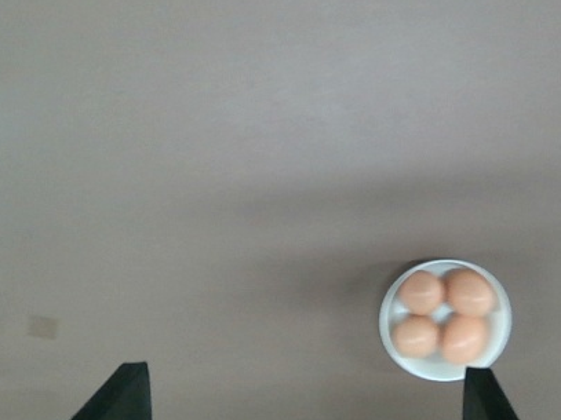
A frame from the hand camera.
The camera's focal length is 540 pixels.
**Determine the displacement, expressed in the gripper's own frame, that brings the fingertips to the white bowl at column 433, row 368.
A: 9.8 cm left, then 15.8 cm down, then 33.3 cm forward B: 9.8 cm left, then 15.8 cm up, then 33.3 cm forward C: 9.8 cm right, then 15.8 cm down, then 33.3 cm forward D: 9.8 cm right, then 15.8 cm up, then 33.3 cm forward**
C: 9.8 cm right, then 15.8 cm down, then 33.3 cm forward

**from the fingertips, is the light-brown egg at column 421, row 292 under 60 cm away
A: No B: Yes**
B: Yes

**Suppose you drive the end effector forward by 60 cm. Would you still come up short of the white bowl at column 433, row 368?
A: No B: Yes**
A: No

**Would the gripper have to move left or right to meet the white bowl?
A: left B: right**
B: right

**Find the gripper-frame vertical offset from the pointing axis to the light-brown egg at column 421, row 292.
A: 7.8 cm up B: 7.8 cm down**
B: 7.8 cm down

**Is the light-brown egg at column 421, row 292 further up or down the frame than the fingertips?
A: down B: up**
B: up

